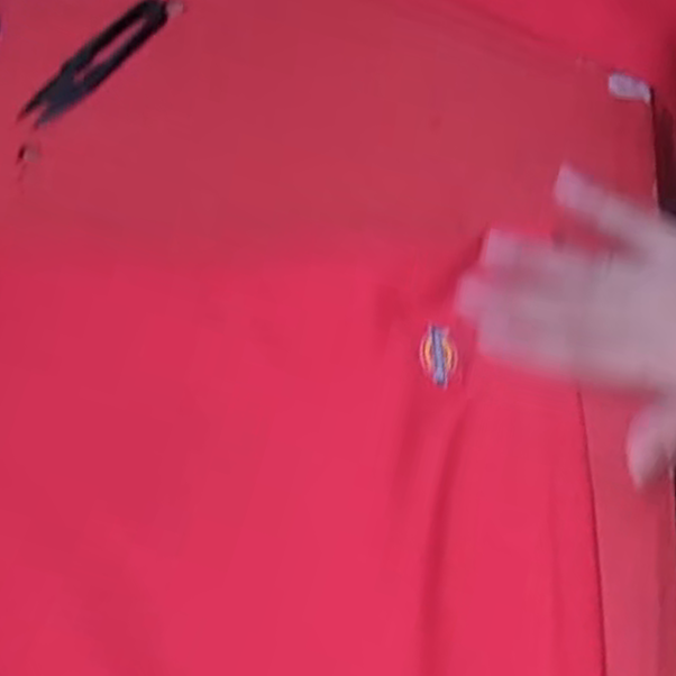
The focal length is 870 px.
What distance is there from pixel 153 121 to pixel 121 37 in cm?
6.1

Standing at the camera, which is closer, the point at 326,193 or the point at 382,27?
the point at 326,193

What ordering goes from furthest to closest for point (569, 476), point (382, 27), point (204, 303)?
point (382, 27) > point (204, 303) > point (569, 476)

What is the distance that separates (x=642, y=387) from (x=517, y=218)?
9.5cm

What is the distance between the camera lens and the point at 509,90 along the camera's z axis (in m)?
0.451

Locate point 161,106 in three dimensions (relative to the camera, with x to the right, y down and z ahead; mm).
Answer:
(-94, -123, 463)

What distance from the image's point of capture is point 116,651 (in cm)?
35.1

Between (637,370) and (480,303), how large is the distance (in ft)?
0.237

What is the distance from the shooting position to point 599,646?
340 mm

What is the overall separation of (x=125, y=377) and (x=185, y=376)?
27mm

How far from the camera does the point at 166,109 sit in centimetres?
46.1

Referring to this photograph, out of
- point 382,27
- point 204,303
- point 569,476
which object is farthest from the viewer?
point 382,27

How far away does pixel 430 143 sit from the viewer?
1.424 feet

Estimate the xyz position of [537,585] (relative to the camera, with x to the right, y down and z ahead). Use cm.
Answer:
(8.0, 9.9, 35.4)

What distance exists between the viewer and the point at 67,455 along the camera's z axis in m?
0.384

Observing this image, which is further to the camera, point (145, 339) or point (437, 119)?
point (437, 119)

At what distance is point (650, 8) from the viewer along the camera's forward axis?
46.2cm

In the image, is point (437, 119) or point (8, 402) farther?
point (437, 119)

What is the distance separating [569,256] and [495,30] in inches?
6.19

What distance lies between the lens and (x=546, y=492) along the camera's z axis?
14.45 inches

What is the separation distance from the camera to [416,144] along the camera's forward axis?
17.13 inches

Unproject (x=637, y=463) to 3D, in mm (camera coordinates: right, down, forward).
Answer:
(124, 52, 360)

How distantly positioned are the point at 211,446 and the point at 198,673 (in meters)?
0.093
